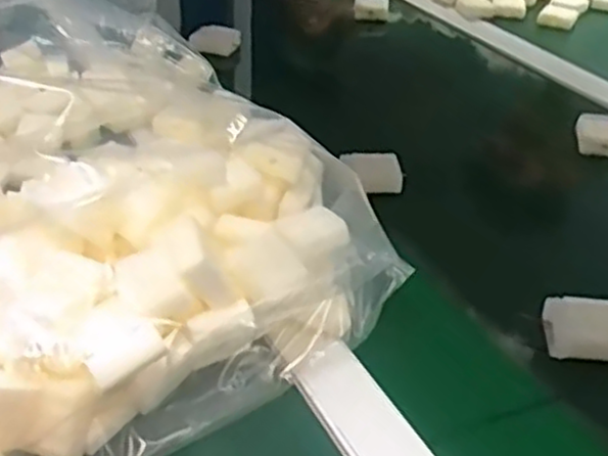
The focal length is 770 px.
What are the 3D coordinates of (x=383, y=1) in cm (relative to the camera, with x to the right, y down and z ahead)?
(9.9, -28.1, 96.2)

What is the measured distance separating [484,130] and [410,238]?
0.739ft

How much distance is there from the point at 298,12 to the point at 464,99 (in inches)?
24.69

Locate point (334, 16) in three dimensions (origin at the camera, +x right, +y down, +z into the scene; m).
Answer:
(0.071, -0.491, 1.797)

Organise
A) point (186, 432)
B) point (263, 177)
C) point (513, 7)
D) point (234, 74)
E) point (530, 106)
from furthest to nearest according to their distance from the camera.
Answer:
point (234, 74)
point (530, 106)
point (513, 7)
point (263, 177)
point (186, 432)

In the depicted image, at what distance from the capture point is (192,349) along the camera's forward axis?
1.332ft

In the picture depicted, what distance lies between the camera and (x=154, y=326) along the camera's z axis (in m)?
0.37

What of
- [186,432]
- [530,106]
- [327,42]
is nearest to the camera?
[186,432]

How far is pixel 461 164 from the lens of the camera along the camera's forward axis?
52.31 inches

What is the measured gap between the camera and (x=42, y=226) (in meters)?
0.41

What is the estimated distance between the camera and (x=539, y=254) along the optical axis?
134.1 centimetres

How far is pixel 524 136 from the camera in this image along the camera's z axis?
129.6 centimetres

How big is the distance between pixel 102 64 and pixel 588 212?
894 millimetres

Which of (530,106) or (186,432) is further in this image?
(530,106)

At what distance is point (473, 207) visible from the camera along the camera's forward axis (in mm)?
1343

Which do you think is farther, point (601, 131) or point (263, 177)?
point (601, 131)

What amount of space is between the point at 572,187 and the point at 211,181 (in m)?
0.97

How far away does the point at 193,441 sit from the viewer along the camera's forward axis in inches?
16.04

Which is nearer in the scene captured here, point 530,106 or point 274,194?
point 274,194

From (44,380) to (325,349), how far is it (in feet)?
0.52

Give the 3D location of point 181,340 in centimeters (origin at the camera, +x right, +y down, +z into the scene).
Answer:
(-6.2, 5.7, 38.8)

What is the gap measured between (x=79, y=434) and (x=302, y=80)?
1.63 m

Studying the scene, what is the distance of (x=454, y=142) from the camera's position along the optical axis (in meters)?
1.34
